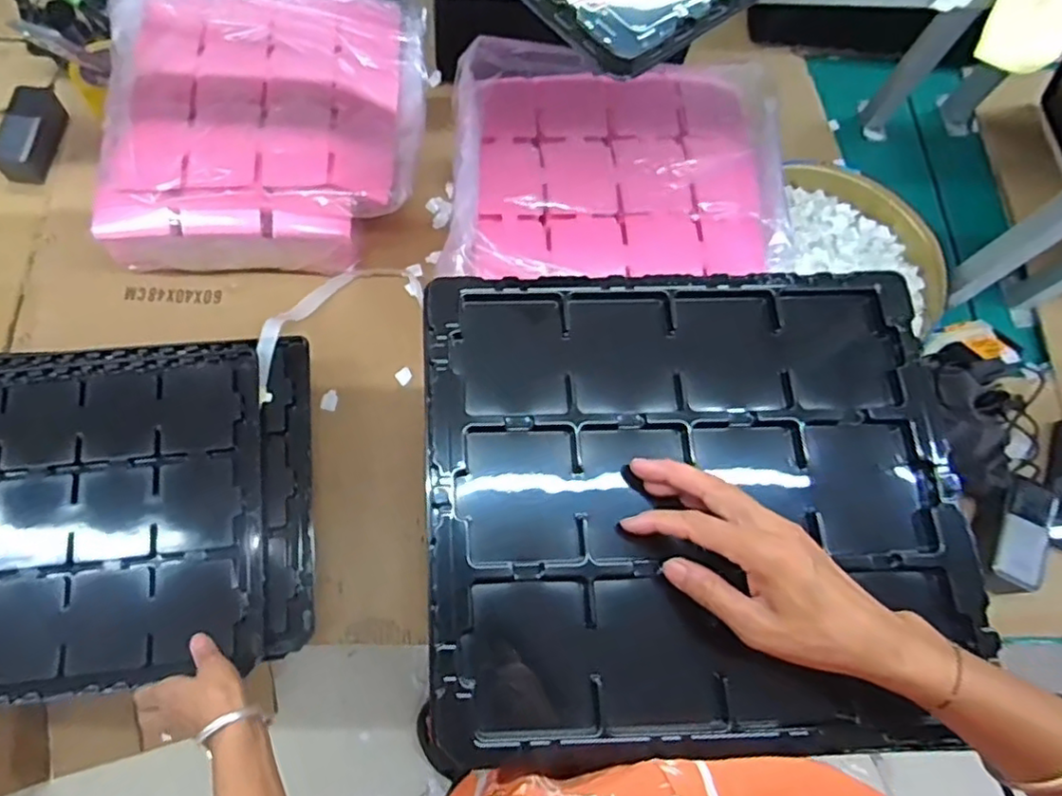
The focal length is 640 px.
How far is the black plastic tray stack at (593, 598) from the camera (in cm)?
45.2
